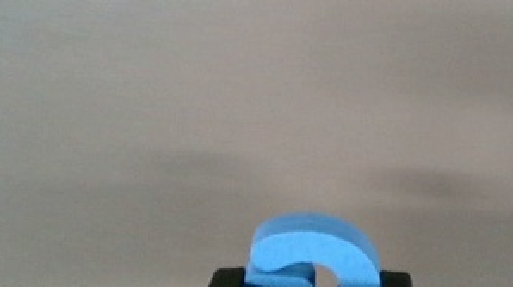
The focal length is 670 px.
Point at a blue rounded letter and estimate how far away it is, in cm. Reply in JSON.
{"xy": [310, 282], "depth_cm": 14.7}
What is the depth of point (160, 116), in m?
0.223
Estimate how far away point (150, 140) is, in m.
0.224
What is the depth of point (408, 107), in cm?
22.1
